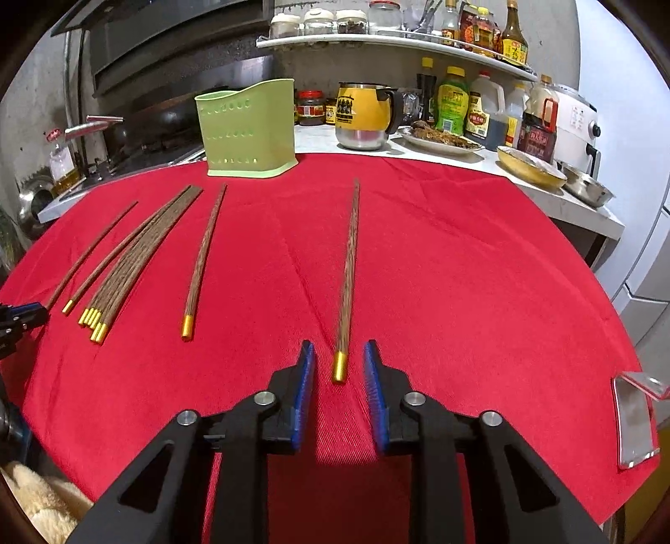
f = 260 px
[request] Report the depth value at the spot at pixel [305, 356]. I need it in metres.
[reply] 0.103
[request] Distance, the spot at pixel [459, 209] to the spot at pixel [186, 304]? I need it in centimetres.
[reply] 28.2
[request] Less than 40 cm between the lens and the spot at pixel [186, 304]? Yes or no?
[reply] Yes.
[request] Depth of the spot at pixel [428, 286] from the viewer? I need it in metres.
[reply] 0.172
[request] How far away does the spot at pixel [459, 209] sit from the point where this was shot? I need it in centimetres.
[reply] 26.0
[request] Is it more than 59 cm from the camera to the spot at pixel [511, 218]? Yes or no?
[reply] No.
